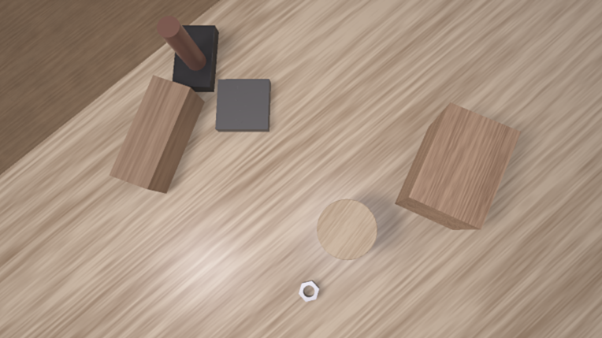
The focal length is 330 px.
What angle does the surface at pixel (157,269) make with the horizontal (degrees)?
about 0°

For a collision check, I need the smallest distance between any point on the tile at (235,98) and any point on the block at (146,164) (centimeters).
about 1.5 cm

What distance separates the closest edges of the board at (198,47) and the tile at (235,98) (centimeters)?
about 0.6 cm

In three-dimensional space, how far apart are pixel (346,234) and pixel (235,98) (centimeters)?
about 17.0 cm

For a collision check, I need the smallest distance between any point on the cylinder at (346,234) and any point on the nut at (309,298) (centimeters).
about 3.1 cm

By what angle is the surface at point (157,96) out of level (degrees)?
about 0°

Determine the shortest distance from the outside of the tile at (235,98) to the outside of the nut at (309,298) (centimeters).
about 14.6 cm

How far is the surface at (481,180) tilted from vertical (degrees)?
about 90°

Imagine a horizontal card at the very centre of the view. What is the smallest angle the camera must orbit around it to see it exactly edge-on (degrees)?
about 78°

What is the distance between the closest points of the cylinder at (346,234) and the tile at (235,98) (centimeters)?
about 9.6 cm

